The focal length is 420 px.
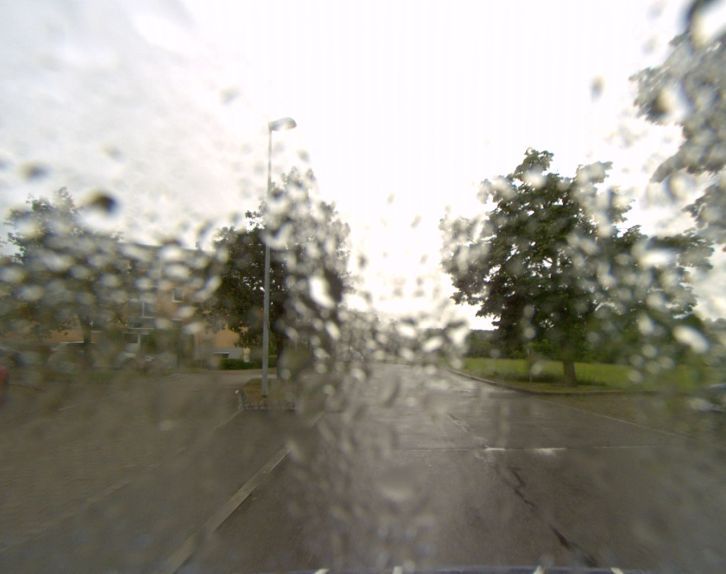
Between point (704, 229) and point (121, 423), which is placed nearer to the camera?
point (704, 229)

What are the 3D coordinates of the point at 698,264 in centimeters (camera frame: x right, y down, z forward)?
(1115, -76, 1335)

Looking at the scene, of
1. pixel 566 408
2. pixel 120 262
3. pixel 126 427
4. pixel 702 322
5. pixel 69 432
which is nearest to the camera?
pixel 69 432

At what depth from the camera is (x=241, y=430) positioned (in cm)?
881

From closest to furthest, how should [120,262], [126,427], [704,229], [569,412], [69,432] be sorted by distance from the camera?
[704,229], [69,432], [126,427], [569,412], [120,262]

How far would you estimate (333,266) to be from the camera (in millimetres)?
15507

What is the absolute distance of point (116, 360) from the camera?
22919 mm

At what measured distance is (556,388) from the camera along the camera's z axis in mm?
15058

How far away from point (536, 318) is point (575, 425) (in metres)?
10.2

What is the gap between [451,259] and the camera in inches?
751

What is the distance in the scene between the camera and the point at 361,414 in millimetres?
10962

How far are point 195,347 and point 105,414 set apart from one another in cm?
2407

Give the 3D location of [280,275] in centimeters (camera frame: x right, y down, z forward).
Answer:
(-262, -28, 1439)

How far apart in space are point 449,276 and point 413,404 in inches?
330

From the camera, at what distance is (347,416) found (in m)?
10.8

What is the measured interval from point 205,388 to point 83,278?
25.1 feet

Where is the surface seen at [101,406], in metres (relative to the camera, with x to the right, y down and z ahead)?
(-7.05, 3.31, 11.86)

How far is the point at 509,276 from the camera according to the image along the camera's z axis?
51.6ft

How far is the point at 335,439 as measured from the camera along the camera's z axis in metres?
7.93

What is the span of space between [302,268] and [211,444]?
977 cm

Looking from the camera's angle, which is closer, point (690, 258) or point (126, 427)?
point (126, 427)

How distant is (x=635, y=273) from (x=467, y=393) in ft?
24.8

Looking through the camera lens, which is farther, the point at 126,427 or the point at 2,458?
the point at 126,427
